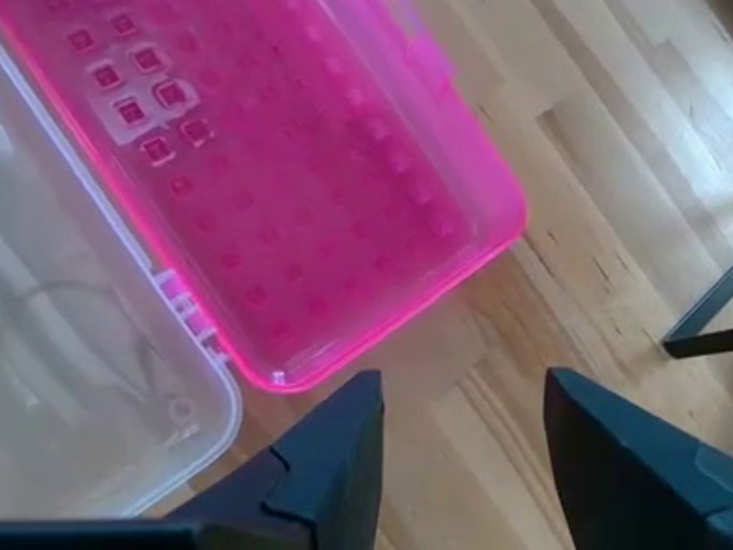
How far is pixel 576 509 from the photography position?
8.8 cm

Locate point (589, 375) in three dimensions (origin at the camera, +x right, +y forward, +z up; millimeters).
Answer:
(106, 279, -47)

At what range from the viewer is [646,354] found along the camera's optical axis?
29.0cm

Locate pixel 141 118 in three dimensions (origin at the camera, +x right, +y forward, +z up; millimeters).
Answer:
(-87, 246, 61)

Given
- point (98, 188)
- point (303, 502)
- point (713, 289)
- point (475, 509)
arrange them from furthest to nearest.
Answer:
point (713, 289)
point (475, 509)
point (98, 188)
point (303, 502)

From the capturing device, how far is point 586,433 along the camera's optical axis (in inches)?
3.26

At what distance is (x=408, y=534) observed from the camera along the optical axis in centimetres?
24.2

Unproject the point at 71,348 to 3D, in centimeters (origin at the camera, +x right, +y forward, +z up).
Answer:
(-10.4, 22.4, -2.6)

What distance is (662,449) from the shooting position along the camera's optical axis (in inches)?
2.76

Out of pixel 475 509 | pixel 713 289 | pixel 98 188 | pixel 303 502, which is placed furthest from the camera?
pixel 713 289

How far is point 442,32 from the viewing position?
0.303 meters

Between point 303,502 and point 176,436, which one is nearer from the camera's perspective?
point 303,502

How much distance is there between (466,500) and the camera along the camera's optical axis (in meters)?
0.250

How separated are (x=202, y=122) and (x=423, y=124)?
0.304 ft

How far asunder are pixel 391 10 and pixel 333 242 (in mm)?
101

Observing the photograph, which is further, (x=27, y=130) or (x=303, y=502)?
(x=27, y=130)

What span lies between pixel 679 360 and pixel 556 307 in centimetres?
7.4

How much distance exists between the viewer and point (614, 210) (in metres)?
0.305

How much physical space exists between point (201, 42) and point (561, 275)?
19.1 centimetres

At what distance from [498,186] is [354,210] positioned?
6.2cm

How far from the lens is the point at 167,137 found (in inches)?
9.74

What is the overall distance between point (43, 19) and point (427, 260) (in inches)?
6.96

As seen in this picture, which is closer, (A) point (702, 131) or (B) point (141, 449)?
(B) point (141, 449)
